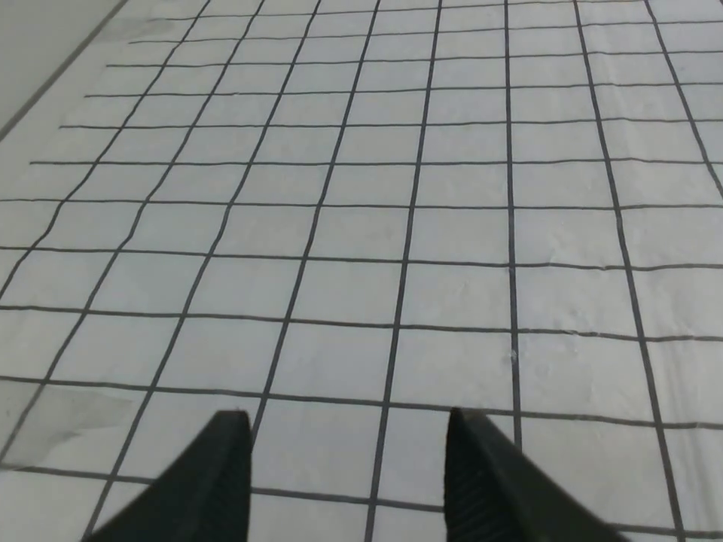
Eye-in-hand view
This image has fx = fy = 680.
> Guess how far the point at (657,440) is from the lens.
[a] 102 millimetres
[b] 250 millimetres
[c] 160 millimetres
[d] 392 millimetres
b
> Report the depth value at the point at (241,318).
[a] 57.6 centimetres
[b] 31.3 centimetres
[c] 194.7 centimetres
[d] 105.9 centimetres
b
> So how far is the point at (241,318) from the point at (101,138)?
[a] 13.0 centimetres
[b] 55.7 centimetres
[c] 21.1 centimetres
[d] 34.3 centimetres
c
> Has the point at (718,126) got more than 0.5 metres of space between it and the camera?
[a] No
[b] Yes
a
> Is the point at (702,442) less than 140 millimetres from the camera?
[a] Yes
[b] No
b
